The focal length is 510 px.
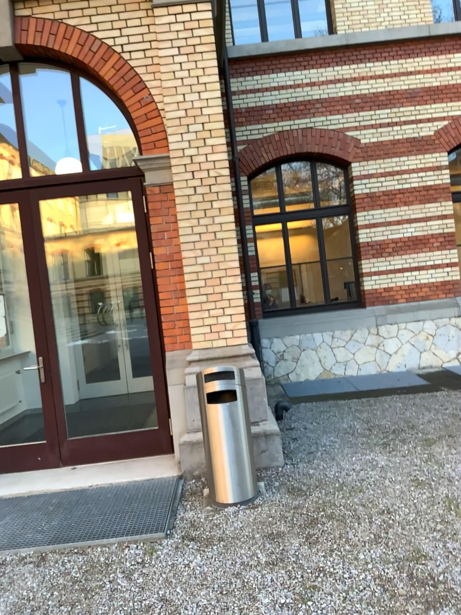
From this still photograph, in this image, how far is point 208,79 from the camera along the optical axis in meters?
4.59

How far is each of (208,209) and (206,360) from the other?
53.7 inches

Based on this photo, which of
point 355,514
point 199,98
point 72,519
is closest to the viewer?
point 355,514

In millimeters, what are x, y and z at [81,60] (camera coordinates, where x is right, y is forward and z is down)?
(-1355, 4703, -2205)

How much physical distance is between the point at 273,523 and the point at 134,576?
963mm

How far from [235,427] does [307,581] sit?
1.32 m

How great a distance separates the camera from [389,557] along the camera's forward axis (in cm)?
288

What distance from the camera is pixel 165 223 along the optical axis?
15.7ft

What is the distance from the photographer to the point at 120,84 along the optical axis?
4773mm

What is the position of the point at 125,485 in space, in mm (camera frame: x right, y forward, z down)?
(-877, 4305, 1547)

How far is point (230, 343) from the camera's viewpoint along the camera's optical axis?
4664 mm

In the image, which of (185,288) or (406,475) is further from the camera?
(185,288)

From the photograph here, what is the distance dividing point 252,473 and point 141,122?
3260mm

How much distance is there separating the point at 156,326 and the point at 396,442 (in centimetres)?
246

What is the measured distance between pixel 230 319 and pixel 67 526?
2105mm

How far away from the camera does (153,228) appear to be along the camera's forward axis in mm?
4855

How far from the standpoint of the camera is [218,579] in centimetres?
287

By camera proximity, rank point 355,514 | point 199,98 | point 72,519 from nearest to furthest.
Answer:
point 355,514, point 72,519, point 199,98

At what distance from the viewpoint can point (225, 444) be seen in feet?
12.6

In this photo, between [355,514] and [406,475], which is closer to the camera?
[355,514]

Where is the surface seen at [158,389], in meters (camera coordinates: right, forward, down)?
(-0.69, 5.00, 0.86)

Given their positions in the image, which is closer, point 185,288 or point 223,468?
point 223,468

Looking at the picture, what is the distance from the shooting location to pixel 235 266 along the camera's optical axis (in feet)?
15.4
